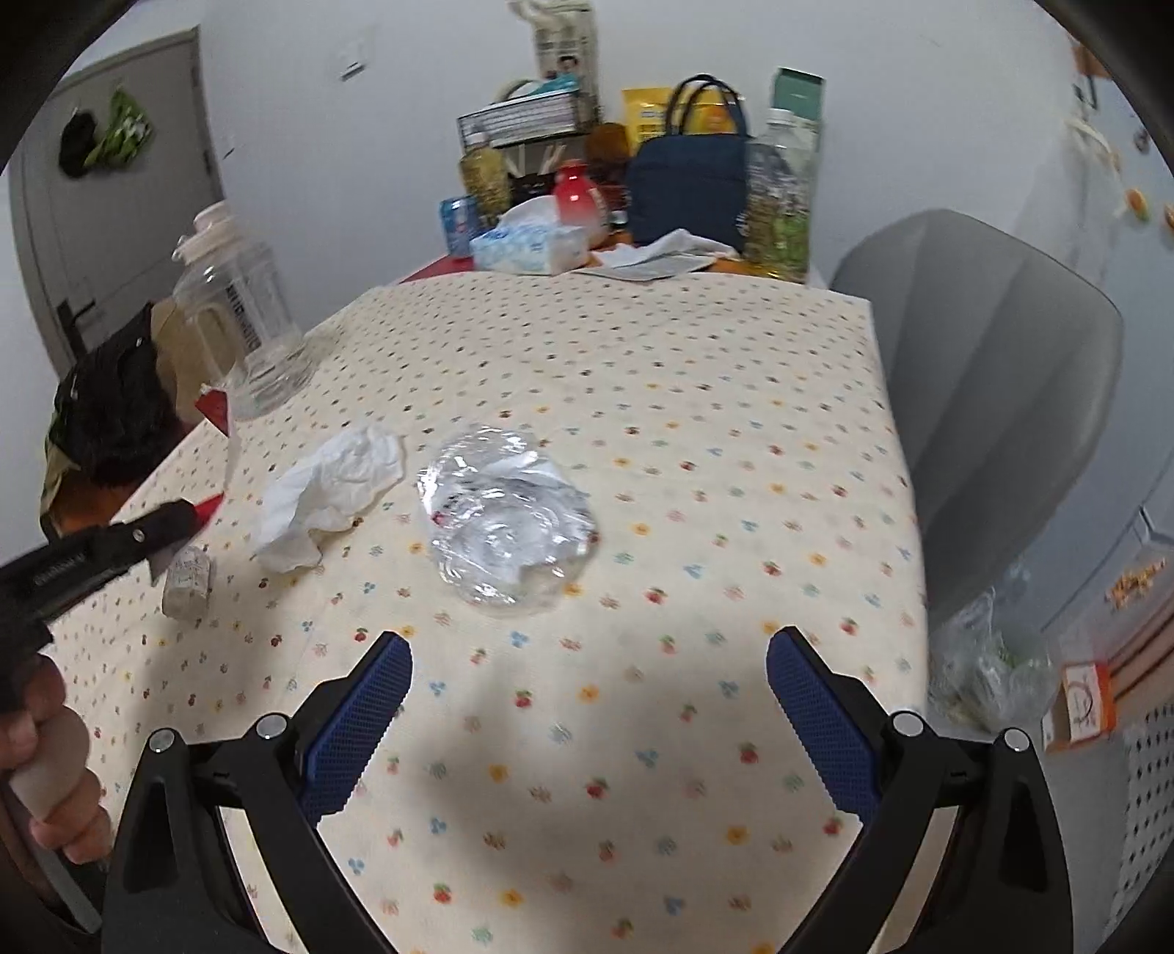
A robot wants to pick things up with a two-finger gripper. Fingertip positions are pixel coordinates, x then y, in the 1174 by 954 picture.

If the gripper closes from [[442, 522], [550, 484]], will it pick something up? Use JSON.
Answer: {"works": false, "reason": "too_narrow"}

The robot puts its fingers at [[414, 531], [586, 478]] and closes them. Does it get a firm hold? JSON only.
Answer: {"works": true}

